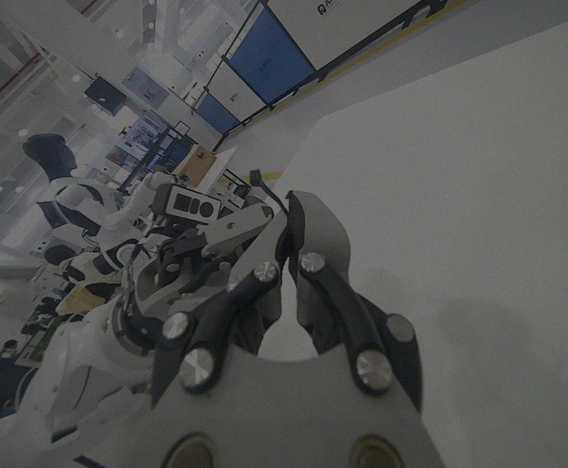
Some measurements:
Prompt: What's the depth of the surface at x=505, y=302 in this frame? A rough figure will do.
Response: ~7 inches

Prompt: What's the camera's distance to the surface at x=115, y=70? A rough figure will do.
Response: ~129 inches

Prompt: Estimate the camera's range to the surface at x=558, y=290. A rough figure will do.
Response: ~6 inches

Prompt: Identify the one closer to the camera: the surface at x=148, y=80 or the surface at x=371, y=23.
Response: the surface at x=371, y=23

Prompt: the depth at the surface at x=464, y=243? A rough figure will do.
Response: ~9 inches

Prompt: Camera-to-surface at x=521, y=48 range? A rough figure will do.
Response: ~10 inches

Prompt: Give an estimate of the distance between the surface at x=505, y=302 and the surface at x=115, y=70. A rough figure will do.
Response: ~186 inches

